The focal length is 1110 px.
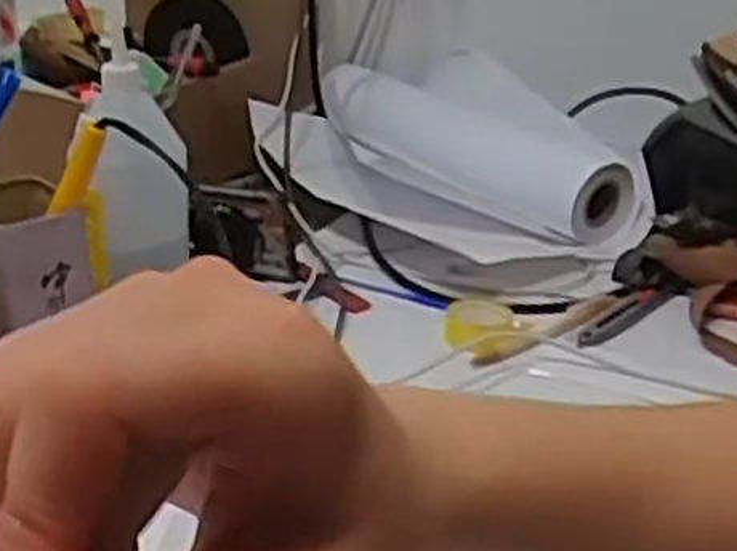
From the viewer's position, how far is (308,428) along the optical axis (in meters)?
0.193

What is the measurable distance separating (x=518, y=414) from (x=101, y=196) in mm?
483

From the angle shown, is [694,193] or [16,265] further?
[694,193]

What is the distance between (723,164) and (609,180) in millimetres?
112

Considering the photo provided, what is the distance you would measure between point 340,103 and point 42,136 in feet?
1.261

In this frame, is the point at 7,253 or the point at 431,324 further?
the point at 431,324

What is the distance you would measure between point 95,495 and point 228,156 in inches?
36.51

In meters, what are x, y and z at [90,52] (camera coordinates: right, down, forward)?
(-0.273, -0.220, 1.087)

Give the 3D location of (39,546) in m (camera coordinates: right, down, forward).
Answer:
(-0.050, 0.042, 0.164)

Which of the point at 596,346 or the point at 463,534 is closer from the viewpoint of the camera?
the point at 463,534

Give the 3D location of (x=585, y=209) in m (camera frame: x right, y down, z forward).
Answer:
(0.178, -0.054, 0.947)

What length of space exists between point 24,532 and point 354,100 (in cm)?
109.4

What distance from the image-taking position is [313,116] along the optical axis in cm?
112.3

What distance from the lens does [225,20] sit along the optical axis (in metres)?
1.085

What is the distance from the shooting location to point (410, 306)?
833 millimetres

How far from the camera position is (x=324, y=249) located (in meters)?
0.897

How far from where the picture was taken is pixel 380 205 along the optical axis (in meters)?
0.942

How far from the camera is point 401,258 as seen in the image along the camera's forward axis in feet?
2.946

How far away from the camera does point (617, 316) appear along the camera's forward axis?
2.605 feet

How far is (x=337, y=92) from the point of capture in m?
1.255

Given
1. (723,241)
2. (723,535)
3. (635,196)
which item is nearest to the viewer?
(723,535)

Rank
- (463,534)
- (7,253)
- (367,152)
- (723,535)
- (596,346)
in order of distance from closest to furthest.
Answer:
(463,534), (723,535), (7,253), (596,346), (367,152)

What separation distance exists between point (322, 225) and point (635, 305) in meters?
0.284
